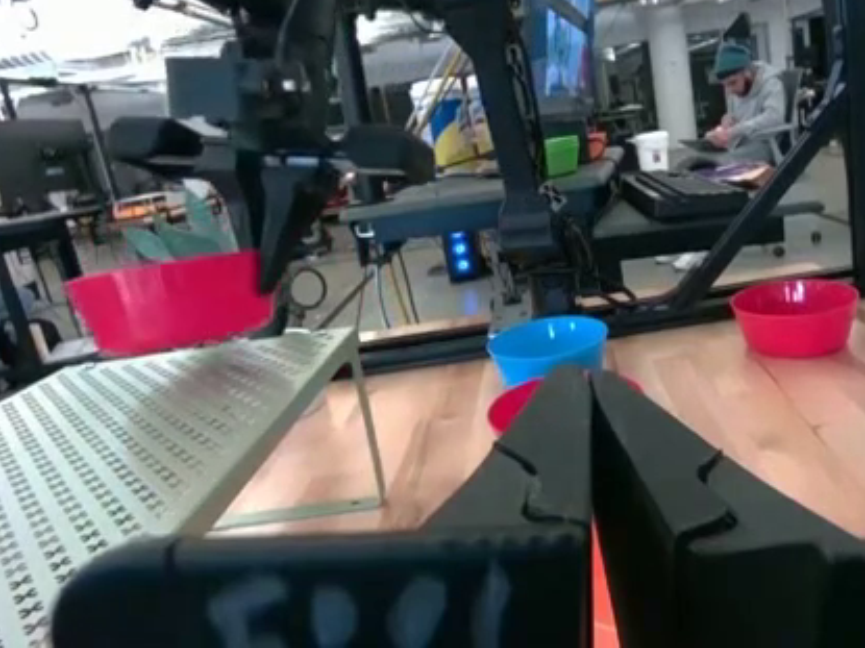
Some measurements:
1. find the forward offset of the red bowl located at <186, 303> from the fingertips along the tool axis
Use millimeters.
approximately 255 mm
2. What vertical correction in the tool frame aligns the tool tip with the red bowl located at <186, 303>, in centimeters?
down: 9 cm
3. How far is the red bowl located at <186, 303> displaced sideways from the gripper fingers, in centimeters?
left: 21 cm
